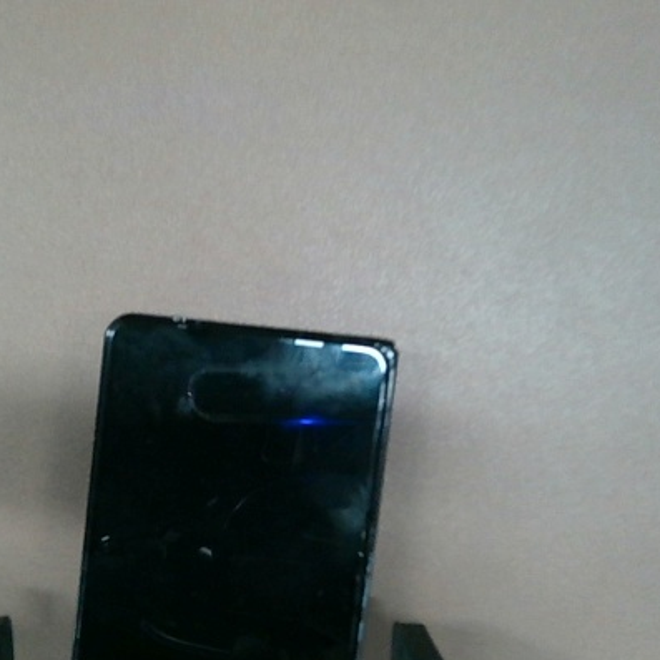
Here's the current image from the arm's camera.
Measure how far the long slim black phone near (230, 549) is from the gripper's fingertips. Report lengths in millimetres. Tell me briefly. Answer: The separation between the fingertips and the long slim black phone near (230, 549) measures 38 millimetres.
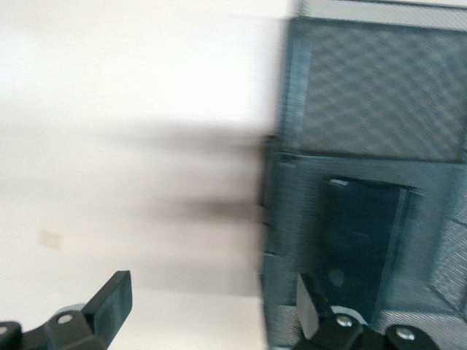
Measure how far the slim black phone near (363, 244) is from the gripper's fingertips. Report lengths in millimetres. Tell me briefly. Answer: The separation between the fingertips and the slim black phone near (363, 244) measures 141 millimetres.
